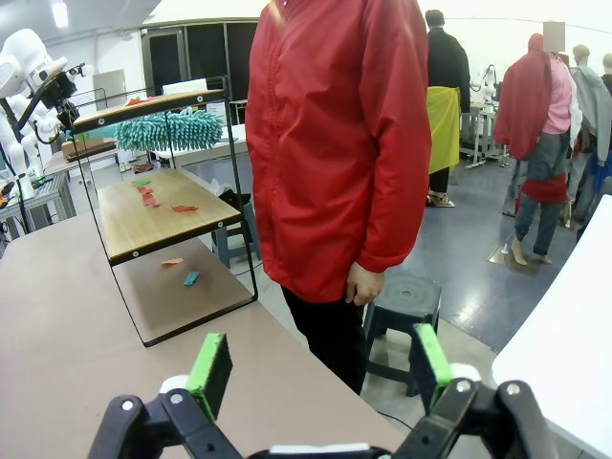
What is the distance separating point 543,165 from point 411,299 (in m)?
1.321

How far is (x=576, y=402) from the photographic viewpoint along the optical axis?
1.018 feet

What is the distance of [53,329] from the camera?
50.6 cm

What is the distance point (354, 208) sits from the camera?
60.7 centimetres

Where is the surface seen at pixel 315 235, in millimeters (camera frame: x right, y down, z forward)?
(16, -7, 634)

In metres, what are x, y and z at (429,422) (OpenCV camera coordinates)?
(0.033, 0.049, 0.079)

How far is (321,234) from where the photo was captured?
629 mm

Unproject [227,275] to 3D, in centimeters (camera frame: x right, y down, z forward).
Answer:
(-15.4, 7.1, 65.4)

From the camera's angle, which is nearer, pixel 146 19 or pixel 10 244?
pixel 10 244

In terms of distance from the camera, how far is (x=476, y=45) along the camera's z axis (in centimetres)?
479.2

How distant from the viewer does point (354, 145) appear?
567 millimetres

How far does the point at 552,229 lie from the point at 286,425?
2219mm

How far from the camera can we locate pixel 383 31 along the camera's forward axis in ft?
1.507

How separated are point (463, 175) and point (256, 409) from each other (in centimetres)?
395.7

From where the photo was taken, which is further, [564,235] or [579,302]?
[564,235]

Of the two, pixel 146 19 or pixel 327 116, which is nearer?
pixel 327 116

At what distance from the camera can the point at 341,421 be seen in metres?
0.363

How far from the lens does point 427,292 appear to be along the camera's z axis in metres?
1.264

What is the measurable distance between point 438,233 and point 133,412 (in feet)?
8.634

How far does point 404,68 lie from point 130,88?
663.5 cm

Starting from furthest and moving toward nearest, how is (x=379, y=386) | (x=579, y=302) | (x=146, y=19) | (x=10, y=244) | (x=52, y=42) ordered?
(x=146, y=19), (x=52, y=42), (x=379, y=386), (x=10, y=244), (x=579, y=302)

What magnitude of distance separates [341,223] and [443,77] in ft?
8.031

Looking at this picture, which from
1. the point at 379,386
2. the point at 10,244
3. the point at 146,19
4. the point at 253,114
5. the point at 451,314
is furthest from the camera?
the point at 146,19
